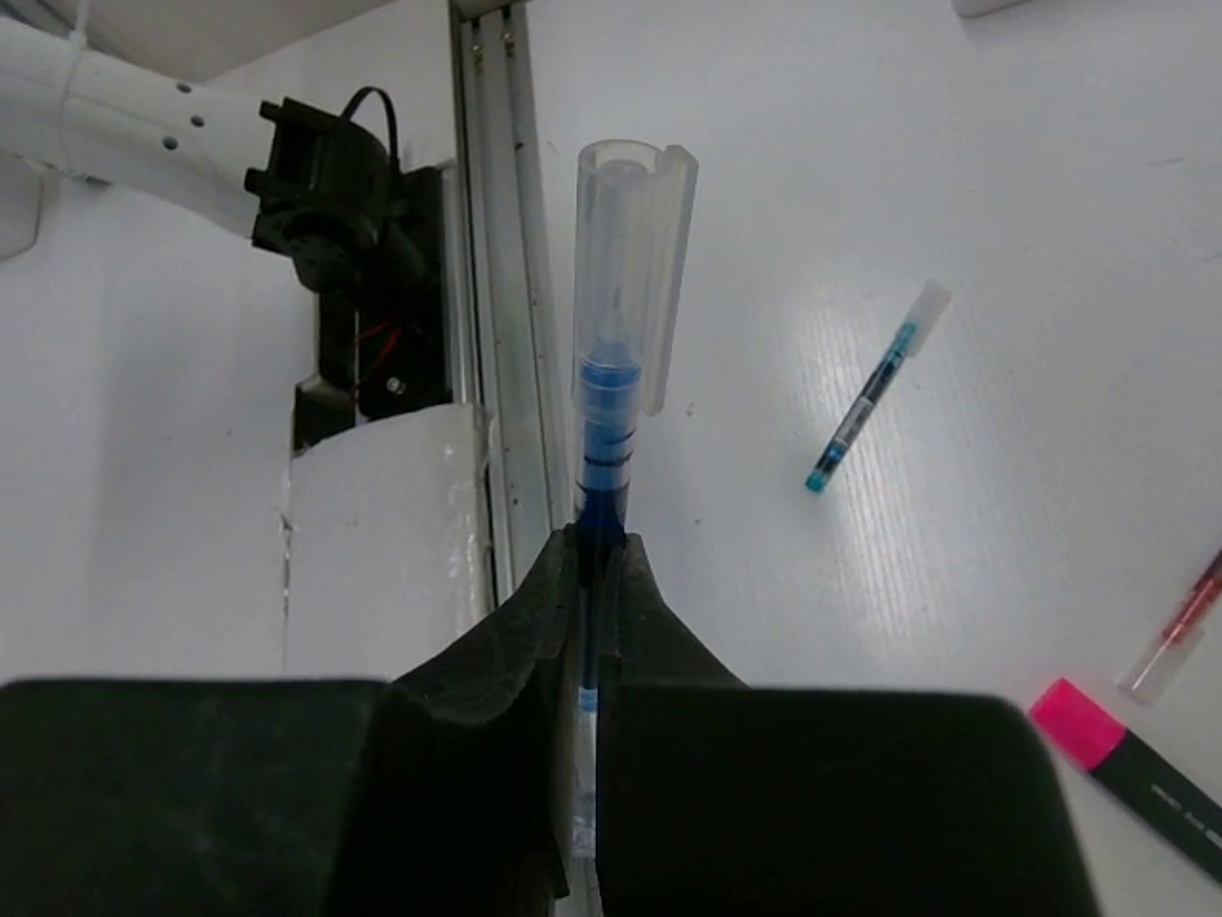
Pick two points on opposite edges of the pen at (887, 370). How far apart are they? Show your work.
Real span ≈ 14.2 cm
Endpoints: (810, 490), (941, 288)
Apparent span = √((941 - 810)² + (490 - 288)²) = 241 px
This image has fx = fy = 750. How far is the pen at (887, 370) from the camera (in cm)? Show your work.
Depth = focal length × real span / apparent span = 750 × 14.2 / 241 = 44.2 cm
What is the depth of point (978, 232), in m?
0.438
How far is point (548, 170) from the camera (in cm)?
55.3
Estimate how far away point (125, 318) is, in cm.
64.3
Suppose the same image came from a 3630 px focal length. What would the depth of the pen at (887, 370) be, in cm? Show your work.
Depth = focal length × real span / apparent span = 3630 × 14.2 / 241 = 213.9 cm
